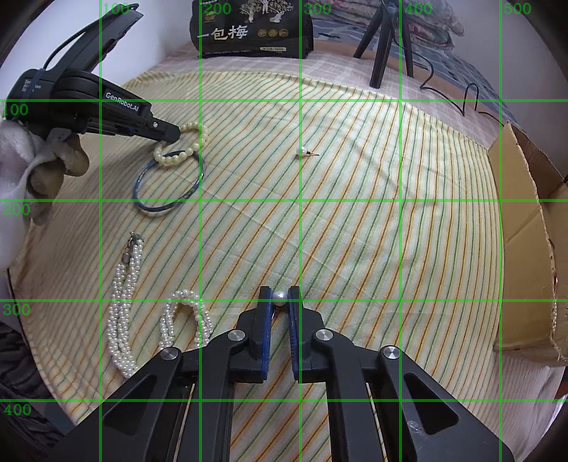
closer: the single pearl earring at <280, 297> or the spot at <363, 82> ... The single pearl earring at <280, 297>.
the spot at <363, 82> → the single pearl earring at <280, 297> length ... 30.6 cm.
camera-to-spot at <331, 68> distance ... 25.8 cm.
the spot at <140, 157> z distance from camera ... 18.5 cm.
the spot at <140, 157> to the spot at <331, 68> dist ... 29.6 cm.
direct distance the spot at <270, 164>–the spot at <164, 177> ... 9.5 cm.
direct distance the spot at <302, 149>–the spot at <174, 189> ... 10.9 cm.
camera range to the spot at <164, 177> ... 17.0 cm.
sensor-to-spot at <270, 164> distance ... 16.6 cm.
